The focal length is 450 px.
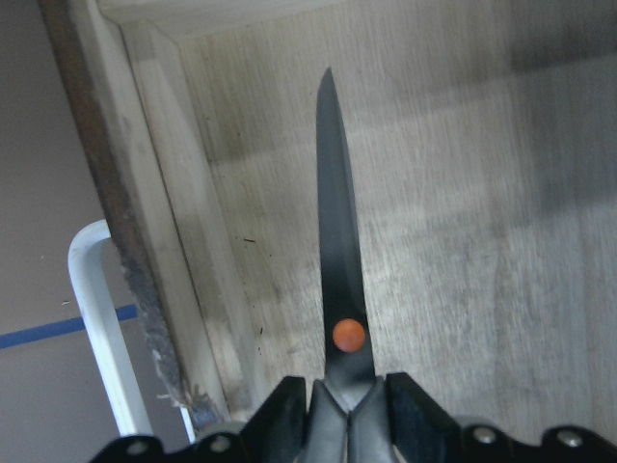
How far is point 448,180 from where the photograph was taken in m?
0.200

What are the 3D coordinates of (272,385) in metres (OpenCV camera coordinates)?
(-0.018, 0.075, 0.220)

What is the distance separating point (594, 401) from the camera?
0.223 metres

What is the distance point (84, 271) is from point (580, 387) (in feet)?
0.769

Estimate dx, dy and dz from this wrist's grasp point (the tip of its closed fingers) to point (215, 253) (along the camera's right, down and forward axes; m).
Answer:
(-0.050, -0.050, 0.020)

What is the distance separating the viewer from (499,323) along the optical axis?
213mm

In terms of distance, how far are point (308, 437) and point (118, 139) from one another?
105 millimetres

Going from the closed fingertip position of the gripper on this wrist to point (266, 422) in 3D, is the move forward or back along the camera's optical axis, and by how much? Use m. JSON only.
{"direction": "back", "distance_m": 0.041}

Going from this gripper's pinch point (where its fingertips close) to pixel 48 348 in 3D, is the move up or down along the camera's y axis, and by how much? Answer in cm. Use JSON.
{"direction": "down", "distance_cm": 2.6}

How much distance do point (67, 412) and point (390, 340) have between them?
26.2 centimetres

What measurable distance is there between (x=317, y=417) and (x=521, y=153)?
0.477ft

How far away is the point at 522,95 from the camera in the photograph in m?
0.194

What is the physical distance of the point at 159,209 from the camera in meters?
0.156

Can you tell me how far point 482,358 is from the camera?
8.53 inches

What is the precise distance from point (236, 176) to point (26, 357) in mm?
241

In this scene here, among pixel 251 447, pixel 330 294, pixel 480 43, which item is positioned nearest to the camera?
pixel 251 447

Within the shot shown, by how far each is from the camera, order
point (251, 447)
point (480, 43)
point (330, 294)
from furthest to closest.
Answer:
point (480, 43)
point (330, 294)
point (251, 447)

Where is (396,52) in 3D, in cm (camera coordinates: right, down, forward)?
(3.7, -7.7, 19.0)

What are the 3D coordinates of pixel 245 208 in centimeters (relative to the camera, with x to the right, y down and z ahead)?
(-2.9, -1.1, 20.3)

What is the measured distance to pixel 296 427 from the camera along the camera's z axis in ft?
0.424

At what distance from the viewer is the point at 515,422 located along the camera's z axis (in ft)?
0.735

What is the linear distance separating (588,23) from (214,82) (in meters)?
0.161

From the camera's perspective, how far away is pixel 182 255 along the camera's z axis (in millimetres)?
169

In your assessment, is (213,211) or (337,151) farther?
(213,211)

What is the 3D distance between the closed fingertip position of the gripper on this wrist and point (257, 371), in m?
0.058

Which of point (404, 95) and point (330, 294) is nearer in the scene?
point (330, 294)

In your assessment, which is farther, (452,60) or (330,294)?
(452,60)
